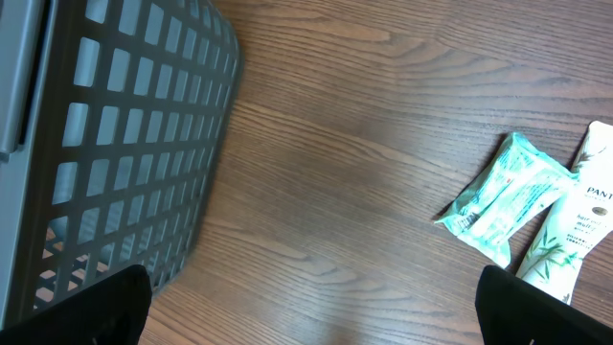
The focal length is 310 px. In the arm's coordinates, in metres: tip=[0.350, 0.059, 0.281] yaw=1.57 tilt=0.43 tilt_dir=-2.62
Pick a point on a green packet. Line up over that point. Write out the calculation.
Green packet: at (524, 180)
Spot straight below the gripper: (360, 183)
Offset right in the image ≈ 0.162 m
Offset up in the image ≈ 0.011 m
Image right, in the arm's axes = (cos(yaw), sin(yaw)) = (cos(1.57), sin(1.57)) = (0.001, 1.000)
Image up, in the arm's axes = (-sin(yaw), cos(yaw)) = (-1.000, 0.001)
Move = offset right · image right + offset up · image up = 0.162 · (0.001, 1.000) + 0.011 · (-1.000, 0.001) = (-0.011, 0.162) m
Goal = tip + move = (0.350, 0.059) + (-0.011, 0.162) = (0.339, 0.221) m
Length of the move = √((-0.011)² + 0.162²) = 0.162 m
Lined up before the move (within 0.02 m)? 0.162 ≥ 0.02, so no
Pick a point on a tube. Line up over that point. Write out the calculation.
Tube: at (578, 225)
Spot straight below the gripper: (360, 183)
Offset right in the image ≈ 0.206 m
Offset up in the image ≈ -0.029 m
Image right, in the arm's axes = (cos(yaw), sin(yaw)) = (cos(1.57), sin(1.57)) = (0.001, 1.000)
Image up, in the arm's axes = (-sin(yaw), cos(yaw)) = (-1.000, 0.001)
Move = offset right · image right + offset up · image up = 0.206 · (0.001, 1.000) + (-0.029) · (-1.000, 0.001) = (0.029, 0.206) m
Goal = tip + move = (0.350, 0.059) + (0.029, 0.206) = (0.379, 0.265) m
Length of the move = √(0.029² + 0.206²) = 0.208 m
Lined up before the move (within 0.02 m)? 0.208 ≥ 0.02, so no
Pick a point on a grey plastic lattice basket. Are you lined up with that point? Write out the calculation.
Grey plastic lattice basket: at (126, 72)
Spot straight below the gripper: (360, 183)
Offset right in the image ≈ -0.138 m
Offset up in the image ≈ 0.089 m
Image right, in the arm's axes = (cos(yaw), sin(yaw)) = (cos(1.57), sin(1.57)) = (0.001, 1.000)
Image up, in the arm's axes = (-sin(yaw), cos(yaw)) = (-1.000, 0.001)
Move = offset right · image right + offset up · image up = -0.138 · (0.001, 1.000) + 0.089 · (-1.000, 0.001) = (-0.089, -0.138) m
Goal = tip + move = (0.350, 0.059) + (-0.089, -0.138) = (0.261, -0.079) m
Length of the move = √((-0.089)² + (-0.138)²) = 0.164 m
Lined up (within 0.02 m)? 0.164 ≥ 0.02, so no
